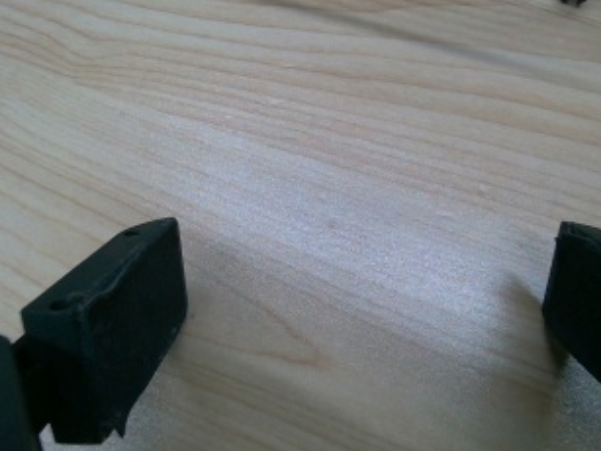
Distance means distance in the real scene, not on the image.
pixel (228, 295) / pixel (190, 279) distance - 10 mm
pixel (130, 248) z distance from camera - 72 mm
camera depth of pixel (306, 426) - 89 mm
